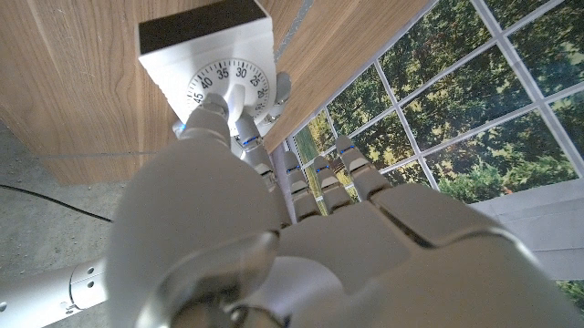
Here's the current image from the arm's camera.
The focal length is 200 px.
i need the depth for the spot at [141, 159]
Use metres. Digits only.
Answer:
0.690
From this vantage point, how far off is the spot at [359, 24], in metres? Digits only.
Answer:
0.444
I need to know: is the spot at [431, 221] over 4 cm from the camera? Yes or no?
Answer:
Yes
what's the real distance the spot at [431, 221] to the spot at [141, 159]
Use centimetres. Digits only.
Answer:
82.6
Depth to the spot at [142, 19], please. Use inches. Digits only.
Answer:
12.3
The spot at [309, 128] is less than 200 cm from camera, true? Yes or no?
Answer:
Yes
